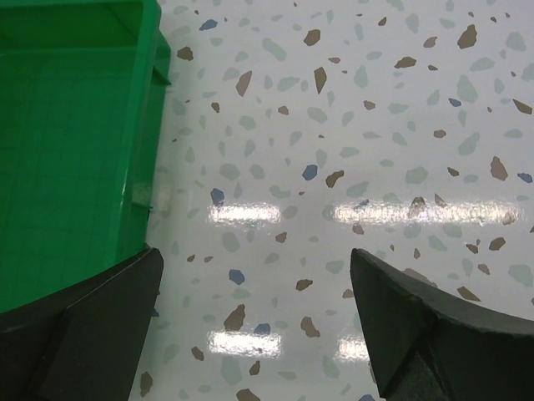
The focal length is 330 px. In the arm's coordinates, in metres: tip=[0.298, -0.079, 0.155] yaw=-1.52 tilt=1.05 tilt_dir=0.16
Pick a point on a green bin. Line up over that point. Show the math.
Green bin: at (84, 63)
Going straight down, the gripper lands at: (290, 263)
Gap right in the image ≈ -0.222 m
Gap up in the image ≈ 0.213 m
Image right, in the arm's axes = (cos(yaw), sin(yaw)) = (cos(-1.52), sin(-1.52)) = (0.051, -0.999)
Image up, in the arm's axes = (-sin(yaw), cos(yaw)) = (0.999, 0.051)
Move = gap right · image right + gap up · image up = -0.222 · (0.051, -0.999) + 0.213 · (0.999, 0.051) = (0.201, 0.233) m
Target = tip + move = (0.298, -0.079) + (0.201, 0.233) = (0.499, 0.154) m
Distance to move = √(0.201² + 0.233²) = 0.308 m
Lined up before the move (within 0.02 m)? 0.308 ≥ 0.02, so no
